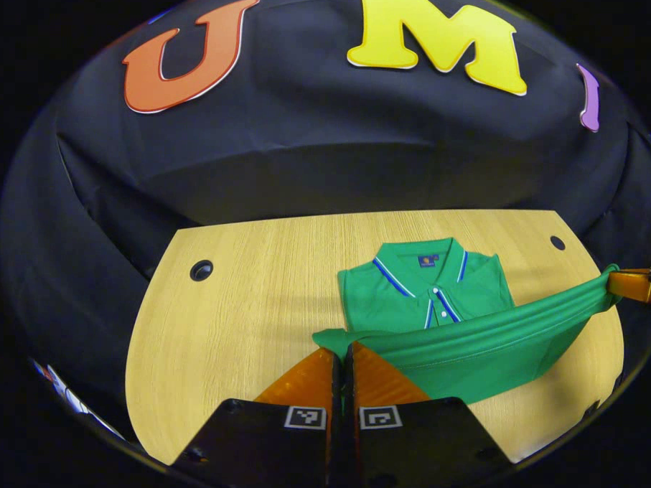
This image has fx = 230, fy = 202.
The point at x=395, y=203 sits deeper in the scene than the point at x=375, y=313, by 4.7 inches.
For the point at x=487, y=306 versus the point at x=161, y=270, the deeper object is the point at x=161, y=270.
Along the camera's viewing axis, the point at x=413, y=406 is 2.4 inches out.
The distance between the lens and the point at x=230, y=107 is 10.8 inches.
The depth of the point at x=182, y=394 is 9.6 inches.
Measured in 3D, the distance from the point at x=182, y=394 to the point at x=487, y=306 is 20.6 inches.
